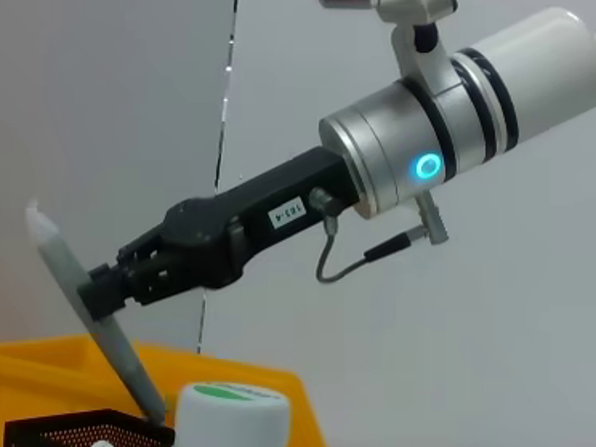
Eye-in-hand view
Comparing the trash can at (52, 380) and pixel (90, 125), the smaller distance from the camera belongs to the trash can at (52, 380).
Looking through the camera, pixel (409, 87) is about 20.4 in away.
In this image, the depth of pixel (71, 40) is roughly 29.8 in.
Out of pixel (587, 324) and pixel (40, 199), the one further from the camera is pixel (587, 324).
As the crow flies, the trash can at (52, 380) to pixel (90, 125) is 10.7 in.
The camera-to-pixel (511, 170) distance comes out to 35.2 in.
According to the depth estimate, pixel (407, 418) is 36.1 in from the camera.
